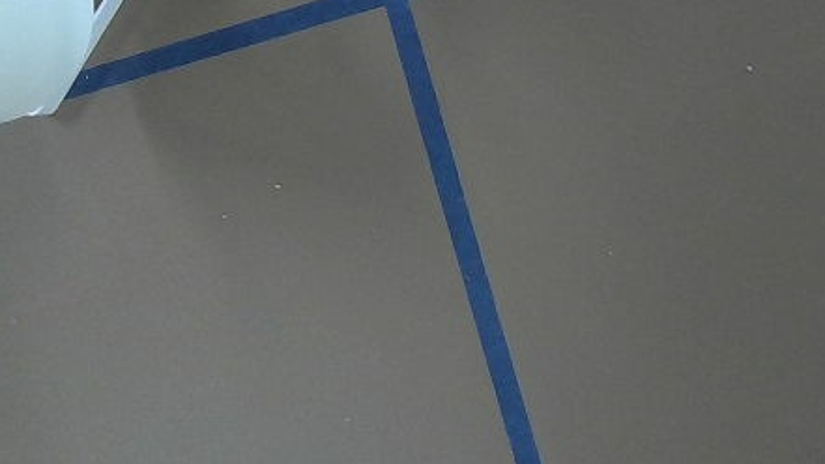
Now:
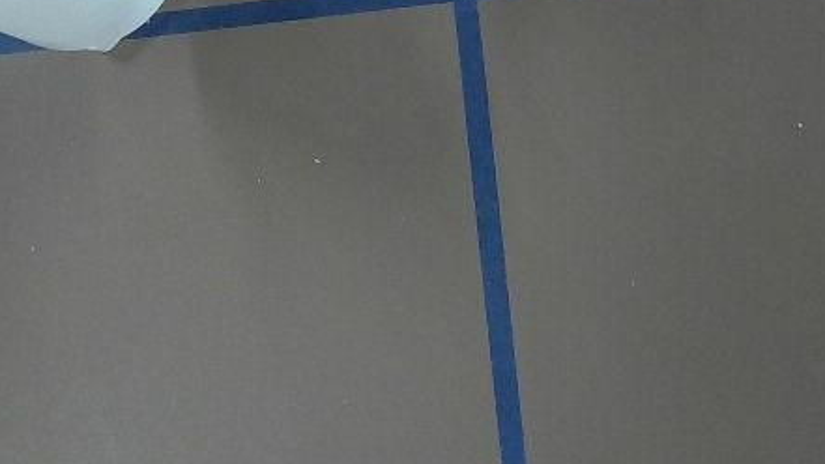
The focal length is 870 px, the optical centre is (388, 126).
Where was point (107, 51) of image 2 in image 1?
[50, 114]
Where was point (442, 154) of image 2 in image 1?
[401, 158]
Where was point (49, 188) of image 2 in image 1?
[18, 259]
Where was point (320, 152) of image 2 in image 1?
[280, 177]
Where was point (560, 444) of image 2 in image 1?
[567, 426]
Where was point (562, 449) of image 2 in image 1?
[570, 431]
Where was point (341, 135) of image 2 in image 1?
[298, 157]
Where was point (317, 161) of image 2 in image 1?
[278, 187]
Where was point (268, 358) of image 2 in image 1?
[264, 390]
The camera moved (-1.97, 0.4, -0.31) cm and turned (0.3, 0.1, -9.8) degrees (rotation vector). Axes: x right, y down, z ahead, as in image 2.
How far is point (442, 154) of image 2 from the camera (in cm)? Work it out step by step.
Match in image 1: (401, 158)
Lens distortion: small
Corrected for the turn = (401, 158) rotated by (-0.3, -0.1, 9.8) degrees = (393, 164)
Parallax in x = 393 - 442 = -49 px
Pixels from centre = 393 - 388 = 5 px
Depth = (focal length * move right - pixels from centre * move ahead) / parallax = (870 * (-1.97) - 5 * (-0.31)) / (-49) = (-1713.9 - (-1.55)) / (-49) = -1712.35 / (-49) = 34.9 cm
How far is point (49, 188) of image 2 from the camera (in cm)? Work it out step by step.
Match in image 1: (18, 259)
Lens distortion: small
Corrected for the turn = (18, 259) rotated by (-0.3, -0.1, 9.8) degrees = (-2, 199)
Parallax in x = -2 - 49 = -51 px
Pixels from centre = -2 - 388 = -390 px
Depth = (focal length * move right - pixels from centre * move ahead) / parallax = (870 * (-1.97) - (-390) * (-0.31)) / (-51) = (-1713.9 - 120.9) / (-51) = -1834.8 / (-51) = 36.0 cm
